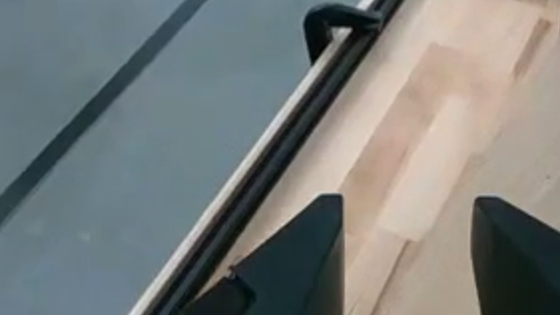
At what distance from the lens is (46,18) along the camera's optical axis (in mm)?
2320

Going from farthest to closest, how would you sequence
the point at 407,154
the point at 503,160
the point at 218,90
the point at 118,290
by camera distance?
the point at 218,90, the point at 118,290, the point at 407,154, the point at 503,160

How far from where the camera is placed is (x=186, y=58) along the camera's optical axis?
201.0 centimetres

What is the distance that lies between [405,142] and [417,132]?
0.02 metres

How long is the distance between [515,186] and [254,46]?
1680mm

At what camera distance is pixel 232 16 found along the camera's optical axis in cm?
208.5

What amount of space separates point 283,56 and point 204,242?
1.42 meters

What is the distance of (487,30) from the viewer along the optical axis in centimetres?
62.0

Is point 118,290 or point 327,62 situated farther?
point 118,290

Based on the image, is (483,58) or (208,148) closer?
(483,58)

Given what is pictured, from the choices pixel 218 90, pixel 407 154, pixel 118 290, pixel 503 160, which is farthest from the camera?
pixel 218 90

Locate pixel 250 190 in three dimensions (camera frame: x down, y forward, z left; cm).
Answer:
(2.7, 55.9, 2.4)

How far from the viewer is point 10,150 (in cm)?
195.0

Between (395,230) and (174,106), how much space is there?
145.0 centimetres

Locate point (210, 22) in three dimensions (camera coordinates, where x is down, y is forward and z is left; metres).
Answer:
(-0.436, 2.097, 0.221)

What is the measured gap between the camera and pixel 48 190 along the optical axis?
5.924 ft

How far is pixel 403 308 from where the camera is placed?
322 mm

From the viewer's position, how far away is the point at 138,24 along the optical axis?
7.142 ft

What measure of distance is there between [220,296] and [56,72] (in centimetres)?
218.1

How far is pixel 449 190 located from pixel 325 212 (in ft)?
1.47

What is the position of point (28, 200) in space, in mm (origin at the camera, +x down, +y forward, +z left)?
(110, 1803, 659)

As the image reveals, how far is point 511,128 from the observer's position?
369 millimetres

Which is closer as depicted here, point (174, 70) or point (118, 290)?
point (118, 290)
